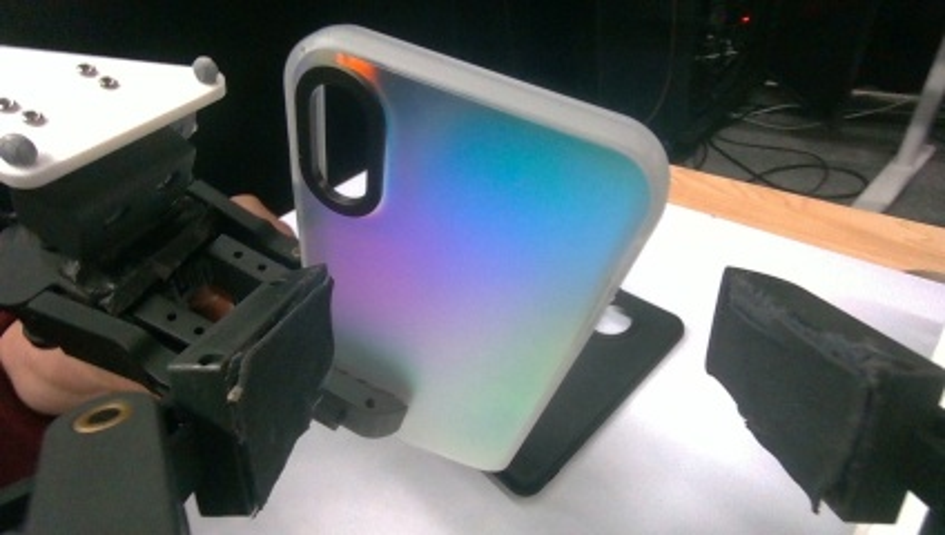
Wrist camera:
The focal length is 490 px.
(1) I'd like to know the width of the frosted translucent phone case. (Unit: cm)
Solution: 8.4
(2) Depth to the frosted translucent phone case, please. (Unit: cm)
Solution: 12.2
